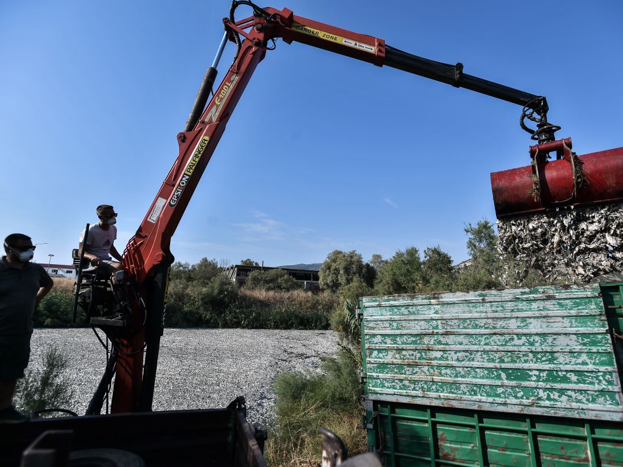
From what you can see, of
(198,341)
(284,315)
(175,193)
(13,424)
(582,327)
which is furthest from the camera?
(284,315)

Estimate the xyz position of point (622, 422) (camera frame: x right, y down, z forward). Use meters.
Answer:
(2.85, 1.74, 3.21)

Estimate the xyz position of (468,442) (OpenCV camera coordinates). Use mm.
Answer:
(1688, 2239, 3811)

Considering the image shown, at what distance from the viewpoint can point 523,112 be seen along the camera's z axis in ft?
17.5

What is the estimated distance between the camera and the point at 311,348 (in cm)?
1502

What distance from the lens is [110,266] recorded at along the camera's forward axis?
406 cm

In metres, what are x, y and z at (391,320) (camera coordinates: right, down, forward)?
(1.00, 1.09, 4.47)

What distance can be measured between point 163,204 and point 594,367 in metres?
4.85

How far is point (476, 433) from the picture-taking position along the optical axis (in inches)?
148

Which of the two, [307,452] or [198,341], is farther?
[198,341]

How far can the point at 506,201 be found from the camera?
193 inches

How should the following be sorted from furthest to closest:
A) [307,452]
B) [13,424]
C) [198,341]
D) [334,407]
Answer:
1. [198,341]
2. [334,407]
3. [307,452]
4. [13,424]

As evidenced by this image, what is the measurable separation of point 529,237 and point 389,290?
5457 mm

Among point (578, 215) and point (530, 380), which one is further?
point (578, 215)

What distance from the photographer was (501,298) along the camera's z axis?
3852 millimetres

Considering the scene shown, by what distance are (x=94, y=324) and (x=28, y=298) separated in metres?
0.90

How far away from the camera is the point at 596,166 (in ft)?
14.1

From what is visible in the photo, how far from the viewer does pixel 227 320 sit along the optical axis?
68.0 feet

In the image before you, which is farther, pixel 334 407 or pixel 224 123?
pixel 334 407

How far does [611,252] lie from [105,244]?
601 centimetres

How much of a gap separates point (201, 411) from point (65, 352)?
1079 centimetres

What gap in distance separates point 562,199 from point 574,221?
1.01ft

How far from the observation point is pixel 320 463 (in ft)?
16.8
